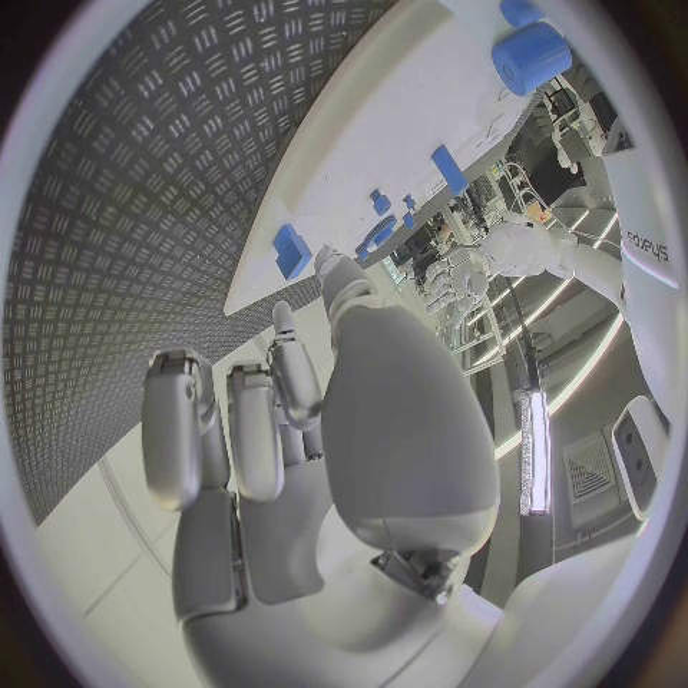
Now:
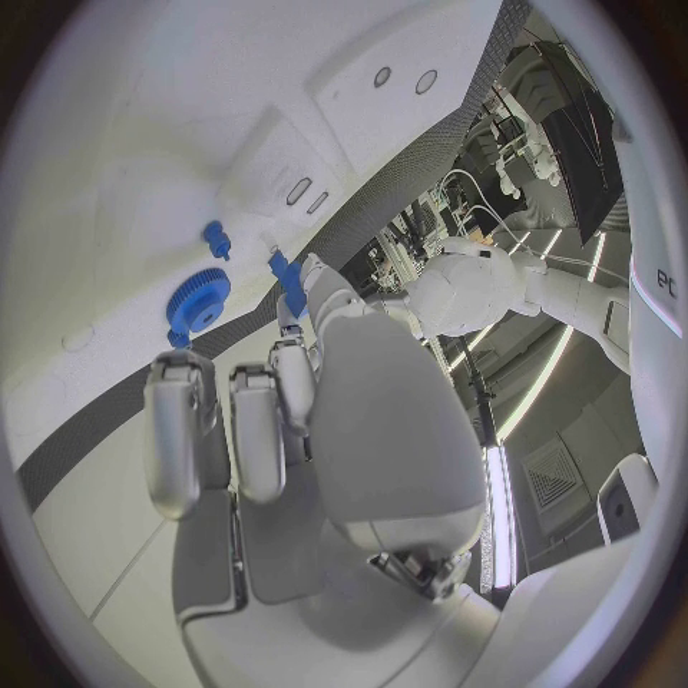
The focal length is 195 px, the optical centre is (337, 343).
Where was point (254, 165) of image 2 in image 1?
[429, 175]
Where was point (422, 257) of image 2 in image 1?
[482, 225]
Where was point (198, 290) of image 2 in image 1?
[387, 224]
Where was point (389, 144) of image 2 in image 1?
[471, 159]
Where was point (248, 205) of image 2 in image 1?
[418, 189]
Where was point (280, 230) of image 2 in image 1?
[416, 201]
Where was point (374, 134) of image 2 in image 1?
[467, 158]
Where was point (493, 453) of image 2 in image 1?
[536, 398]
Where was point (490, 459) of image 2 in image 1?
[533, 403]
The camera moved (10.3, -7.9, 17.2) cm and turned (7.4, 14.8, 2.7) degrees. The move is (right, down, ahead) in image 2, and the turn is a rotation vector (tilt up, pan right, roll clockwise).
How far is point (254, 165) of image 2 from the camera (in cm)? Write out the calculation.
In image 1: (429, 175)
Lens distortion: too large to triangulate
Depth: about 8.5 cm
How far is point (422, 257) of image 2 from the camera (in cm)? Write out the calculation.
In image 1: (482, 225)
Lens distortion: too large to triangulate
Depth: about 67.3 cm
